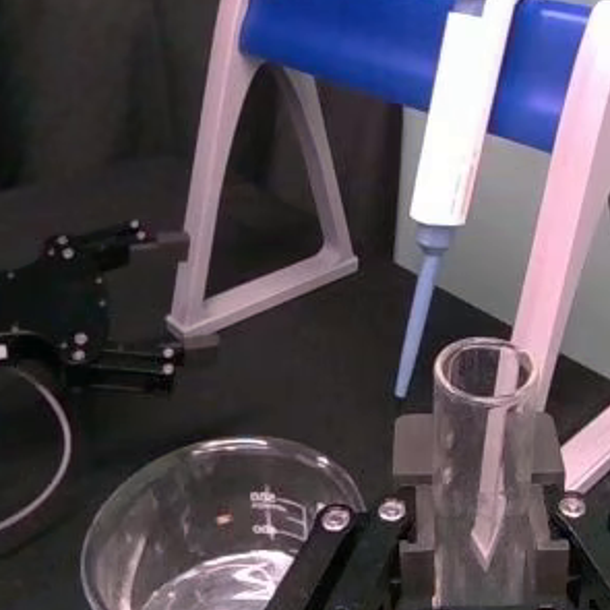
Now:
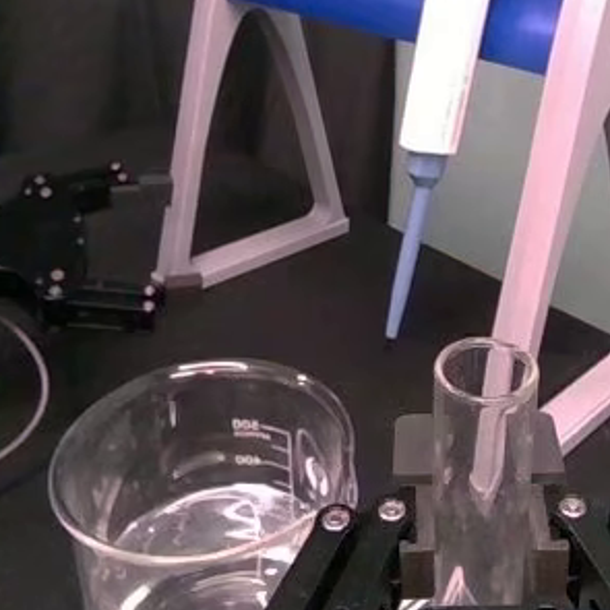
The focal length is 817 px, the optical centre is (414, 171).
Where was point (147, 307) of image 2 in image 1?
[167, 369]
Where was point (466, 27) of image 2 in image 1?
[475, 108]
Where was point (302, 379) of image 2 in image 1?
[321, 460]
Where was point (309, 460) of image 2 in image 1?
hidden
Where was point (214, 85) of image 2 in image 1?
[228, 136]
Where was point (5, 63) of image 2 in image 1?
[21, 96]
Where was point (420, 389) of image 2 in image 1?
hidden
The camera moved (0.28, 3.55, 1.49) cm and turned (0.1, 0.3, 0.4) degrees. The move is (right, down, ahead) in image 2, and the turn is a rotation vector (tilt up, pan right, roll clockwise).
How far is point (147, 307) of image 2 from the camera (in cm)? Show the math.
In image 1: (167, 369)
Lens distortion: small
Without the rotation = (167, 369) rotated by (-0.1, -0.3, -0.4) degrees = (164, 373)
Disparity in y = 373 - 307 = 66 px
Pixels from centre = 373 - 171 = 202 px
Depth = (focal length * move down - pixels from centre * move ahead) / disparity = (817 * 3.55 - 202 * 1.49) / 66 = (2900.35 - 300.98) / 66 = 2599.37 / 66 = 39.4 cm
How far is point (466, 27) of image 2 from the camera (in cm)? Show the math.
In image 1: (475, 108)
Lens distortion: small
Without the rotation = (475, 108) rotated by (-0.1, -0.3, -0.4) degrees = (470, 109)
Disparity in y = 109 - 27 = 82 px
Pixels from centre = 109 - 171 = -62 px
Depth = (focal length * move down - pixels from centre * move ahead) / disparity = (817 * 3.55 - (-62) * 1.49) / 82 = (2900.35 - (-92.38)) / 82 = 2992.73 / 82 = 36.5 cm
